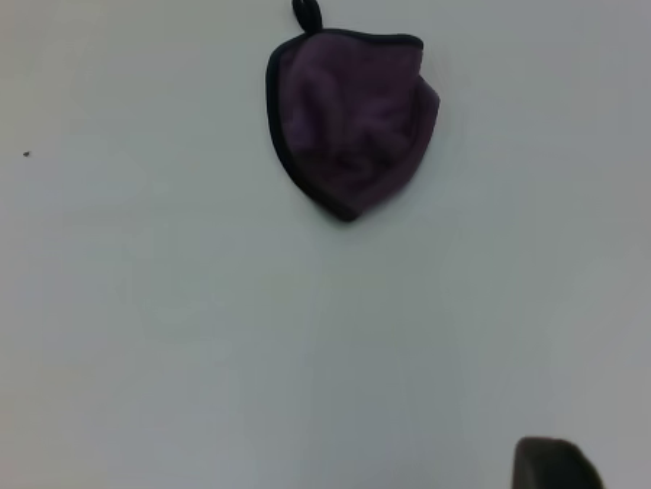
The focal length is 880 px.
Taking depth into account, what's the distance between point (461, 450) and point (97, 295)? Measure in millimetres. Just the number. 230
Estimate the true distance between point (271, 405) and point (460, 235). Measure in millimetres. Just the number. 168
Give the depth of point (492, 247) relative to the camera. Measure in millimetres. Just the number. 568
I wonder if point (583, 66) is further away from the camera than point (177, 203). yes
